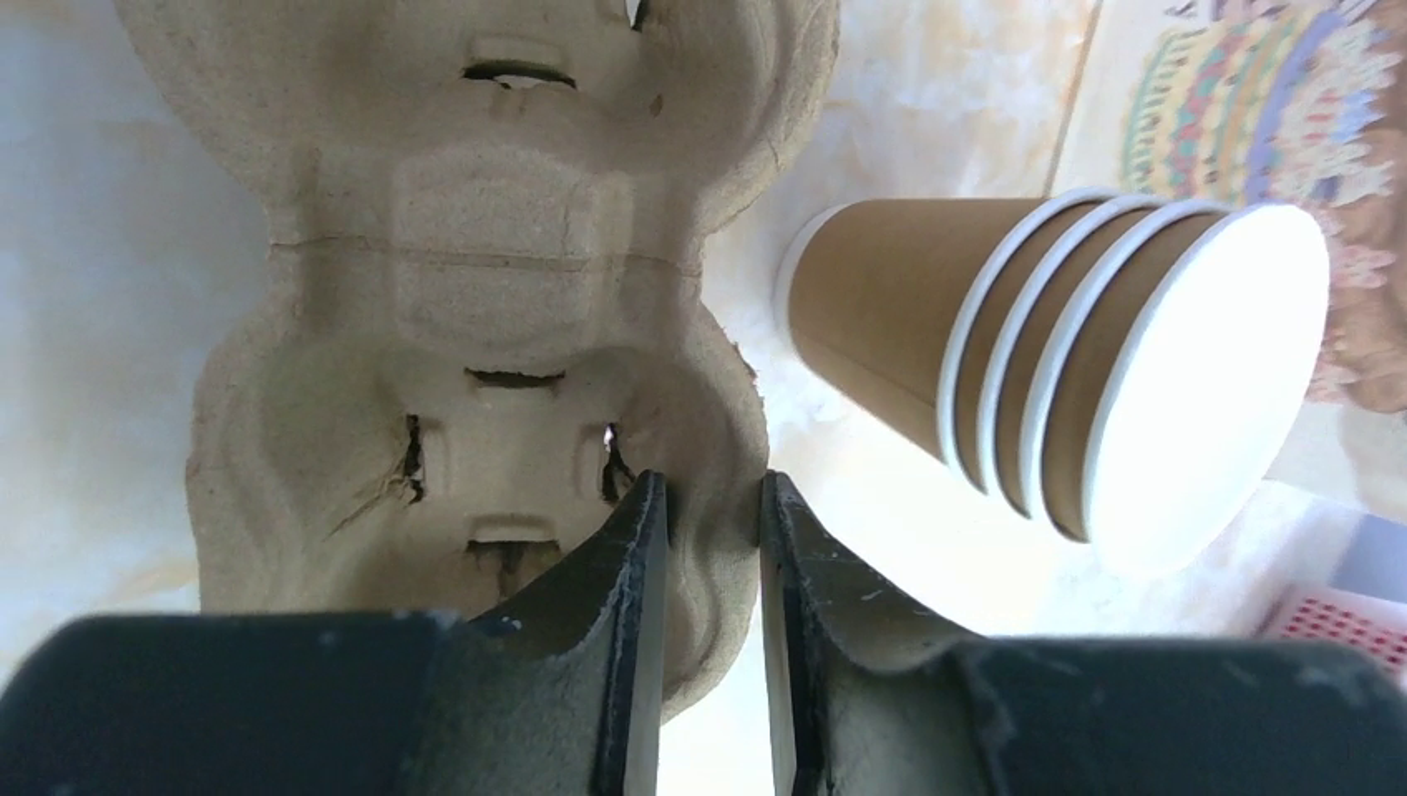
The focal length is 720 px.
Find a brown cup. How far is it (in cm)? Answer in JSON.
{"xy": [1087, 372], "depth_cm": 14.4}
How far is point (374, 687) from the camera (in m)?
0.032
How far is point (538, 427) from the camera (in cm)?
15.2
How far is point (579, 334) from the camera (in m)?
0.122
